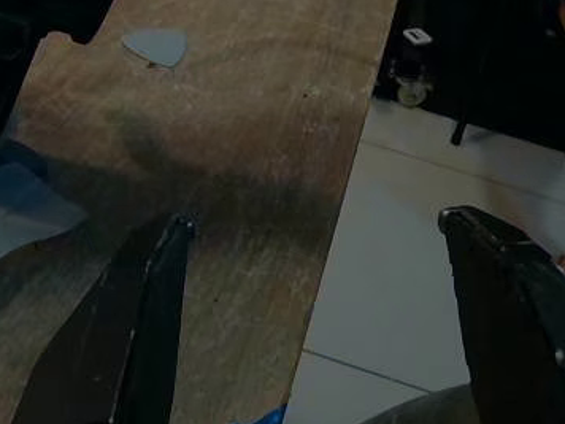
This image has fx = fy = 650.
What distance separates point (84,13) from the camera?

Its depth is about 19.3 centimeters.

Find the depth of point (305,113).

30.3 centimeters, roughly.

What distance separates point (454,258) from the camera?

I'd estimate 10.8 centimeters.

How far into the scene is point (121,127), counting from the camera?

Estimated at 26.8 centimeters.

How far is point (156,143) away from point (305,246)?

~7.6 centimeters

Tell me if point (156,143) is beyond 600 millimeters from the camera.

no

